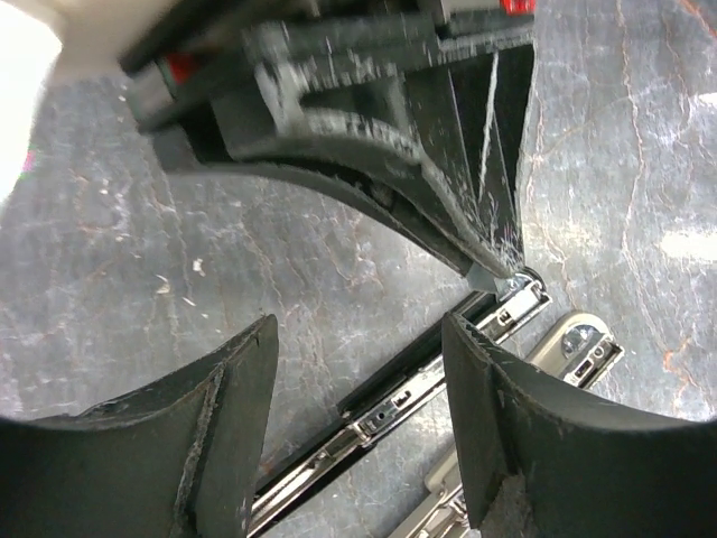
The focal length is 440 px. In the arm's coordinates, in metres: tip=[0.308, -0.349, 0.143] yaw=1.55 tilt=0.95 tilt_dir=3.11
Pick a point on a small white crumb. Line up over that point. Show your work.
Small white crumb: at (165, 288)
Going straight down, the gripper lands at: (357, 317)
Offset right in the picture: about -0.119 m
Offset up in the picture: about 0.019 m
Picture right, in the arm's axes = (cos(yaw), sin(yaw)) = (cos(1.55), sin(1.55)) = (0.021, 1.000)
Picture up, in the arm's axes = (-sin(yaw), cos(yaw)) = (-1.000, 0.021)
Move = offset right * picture right + offset up * picture up = -0.119 * (0.021, 1.000) + 0.019 * (-1.000, 0.021) = (-0.021, -0.119) m
Target = tip + move = (0.308, -0.349) + (-0.021, -0.119) = (0.287, -0.468) m
Length of the move = sqrt((-0.021)^2 + (-0.119)^2) = 0.121 m
Lined up to begin with (within 0.02 m)? 0.121 >= 0.02, so no
